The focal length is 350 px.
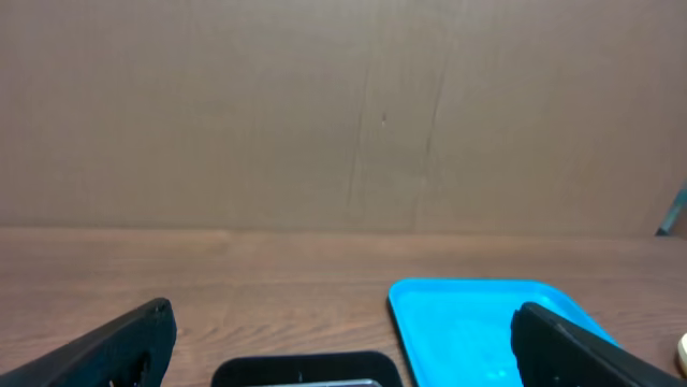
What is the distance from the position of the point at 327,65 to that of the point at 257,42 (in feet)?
0.388

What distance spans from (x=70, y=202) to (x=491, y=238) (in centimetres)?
81.4

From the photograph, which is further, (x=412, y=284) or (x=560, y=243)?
(x=560, y=243)

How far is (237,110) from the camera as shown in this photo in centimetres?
58.7

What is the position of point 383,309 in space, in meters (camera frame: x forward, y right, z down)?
(0.513, 0.057, 0.168)

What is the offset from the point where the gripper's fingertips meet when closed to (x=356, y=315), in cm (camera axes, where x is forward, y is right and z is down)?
(39.9, 1.8, 13.7)

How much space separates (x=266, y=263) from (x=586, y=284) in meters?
0.578

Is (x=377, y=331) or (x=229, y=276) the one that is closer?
(x=377, y=331)

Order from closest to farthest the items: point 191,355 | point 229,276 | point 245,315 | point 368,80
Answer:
point 191,355 → point 245,315 → point 229,276 → point 368,80

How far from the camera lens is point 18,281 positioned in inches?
18.67

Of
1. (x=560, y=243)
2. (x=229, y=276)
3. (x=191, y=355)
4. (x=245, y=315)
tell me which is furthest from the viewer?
(x=560, y=243)

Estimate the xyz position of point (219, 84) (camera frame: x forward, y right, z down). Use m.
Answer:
(0.566, -0.204, -0.179)

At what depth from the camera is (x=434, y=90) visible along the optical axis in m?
0.635

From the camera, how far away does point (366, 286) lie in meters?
0.556

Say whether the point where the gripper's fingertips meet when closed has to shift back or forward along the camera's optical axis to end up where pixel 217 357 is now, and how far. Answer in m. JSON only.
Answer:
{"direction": "forward", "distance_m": 0.306}

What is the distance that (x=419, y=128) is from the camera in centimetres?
65.7

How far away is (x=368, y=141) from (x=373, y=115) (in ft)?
0.157

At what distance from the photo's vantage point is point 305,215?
2.243 feet

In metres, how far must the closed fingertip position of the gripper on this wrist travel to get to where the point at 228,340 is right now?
0.388

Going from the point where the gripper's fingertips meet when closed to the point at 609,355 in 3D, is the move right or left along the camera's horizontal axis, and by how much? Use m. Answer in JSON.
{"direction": "right", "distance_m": 0.051}

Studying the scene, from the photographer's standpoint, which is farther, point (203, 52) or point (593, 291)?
point (593, 291)

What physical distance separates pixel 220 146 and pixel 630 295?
0.773 meters

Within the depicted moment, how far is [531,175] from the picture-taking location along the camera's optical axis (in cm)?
74.4

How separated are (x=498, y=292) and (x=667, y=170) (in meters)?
0.595

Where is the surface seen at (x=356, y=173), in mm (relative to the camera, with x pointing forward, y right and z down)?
(670, 23, -40)

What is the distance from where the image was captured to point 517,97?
26.36 inches

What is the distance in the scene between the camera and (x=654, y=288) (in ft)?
2.118
